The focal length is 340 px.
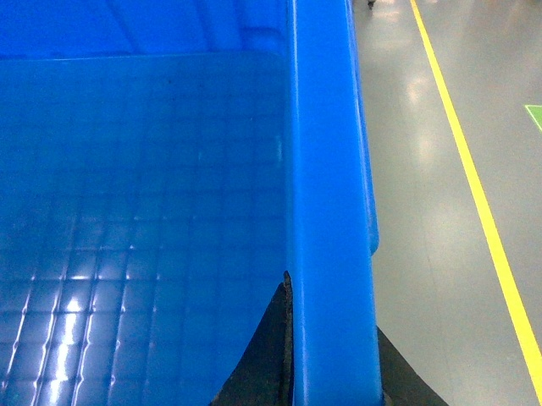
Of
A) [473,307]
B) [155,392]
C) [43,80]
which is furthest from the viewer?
[473,307]

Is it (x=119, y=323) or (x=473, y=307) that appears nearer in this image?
(x=119, y=323)

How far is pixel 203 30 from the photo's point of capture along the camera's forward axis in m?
0.264

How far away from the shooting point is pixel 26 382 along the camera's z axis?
0.694 feet

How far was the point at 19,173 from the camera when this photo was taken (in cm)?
26.0

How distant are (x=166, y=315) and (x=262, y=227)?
0.085m

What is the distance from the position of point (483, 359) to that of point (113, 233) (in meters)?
1.269

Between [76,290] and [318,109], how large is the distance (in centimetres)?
22.5

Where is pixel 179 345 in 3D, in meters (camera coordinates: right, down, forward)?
(-0.062, 0.086, 0.212)

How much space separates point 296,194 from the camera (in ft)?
0.236

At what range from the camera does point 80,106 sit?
10.83 inches

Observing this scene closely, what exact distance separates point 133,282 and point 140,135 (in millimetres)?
114

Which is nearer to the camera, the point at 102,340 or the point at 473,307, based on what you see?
the point at 102,340

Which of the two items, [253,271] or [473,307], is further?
[473,307]

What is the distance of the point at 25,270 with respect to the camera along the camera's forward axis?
0.236 m

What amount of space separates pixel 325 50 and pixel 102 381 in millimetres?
227

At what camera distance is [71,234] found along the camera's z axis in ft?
0.797

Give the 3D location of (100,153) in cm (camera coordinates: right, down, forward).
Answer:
(-13.7, -4.4, 26.2)

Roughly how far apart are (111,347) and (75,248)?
75 mm

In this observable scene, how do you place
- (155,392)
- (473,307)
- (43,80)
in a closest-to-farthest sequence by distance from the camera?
(155,392)
(43,80)
(473,307)

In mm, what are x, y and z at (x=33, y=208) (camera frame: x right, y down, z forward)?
(-182, -1, 251)

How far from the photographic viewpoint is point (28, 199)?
253 mm

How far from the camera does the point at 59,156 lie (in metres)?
0.263
